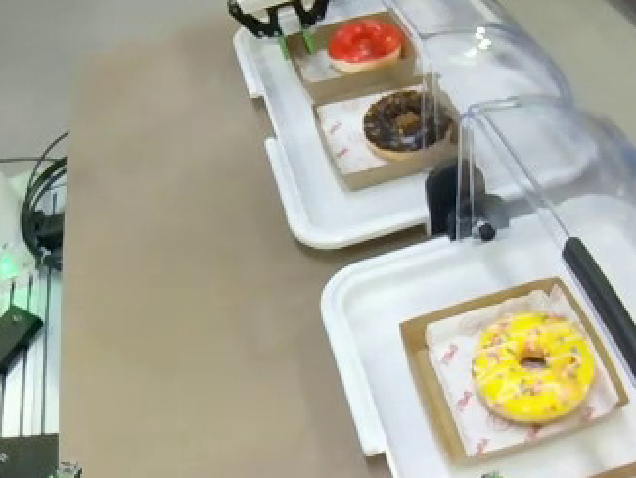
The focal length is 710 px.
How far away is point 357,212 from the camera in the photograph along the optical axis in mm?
687

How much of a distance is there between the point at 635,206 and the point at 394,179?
0.778ft

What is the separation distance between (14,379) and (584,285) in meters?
0.720

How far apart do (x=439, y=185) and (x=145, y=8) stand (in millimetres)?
2823

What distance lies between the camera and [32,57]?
300.4cm

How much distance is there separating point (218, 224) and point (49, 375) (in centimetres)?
30.4

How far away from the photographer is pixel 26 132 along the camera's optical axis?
2566 mm

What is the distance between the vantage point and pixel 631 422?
0.497 metres

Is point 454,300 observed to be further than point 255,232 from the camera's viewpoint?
No

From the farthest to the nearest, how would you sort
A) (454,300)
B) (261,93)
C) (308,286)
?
(261,93) > (308,286) > (454,300)

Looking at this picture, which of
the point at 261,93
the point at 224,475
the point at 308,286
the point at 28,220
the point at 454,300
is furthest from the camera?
the point at 28,220

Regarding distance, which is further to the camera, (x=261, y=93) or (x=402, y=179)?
(x=261, y=93)

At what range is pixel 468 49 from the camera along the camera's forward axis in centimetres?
56.1

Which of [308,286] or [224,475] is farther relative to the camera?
[308,286]

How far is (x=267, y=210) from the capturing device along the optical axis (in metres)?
0.736

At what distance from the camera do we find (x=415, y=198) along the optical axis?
2.231 ft

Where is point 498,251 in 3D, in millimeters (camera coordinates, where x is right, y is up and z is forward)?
(159, -10, 615)

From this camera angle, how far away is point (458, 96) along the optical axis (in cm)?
52.6

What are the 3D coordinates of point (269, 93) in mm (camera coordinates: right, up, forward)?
(-58, 180, 862)

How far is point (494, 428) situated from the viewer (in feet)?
1.689

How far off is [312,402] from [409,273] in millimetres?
142

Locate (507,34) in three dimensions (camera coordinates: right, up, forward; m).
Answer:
(0.163, 0.174, 0.574)

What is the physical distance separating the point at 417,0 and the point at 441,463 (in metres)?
0.393
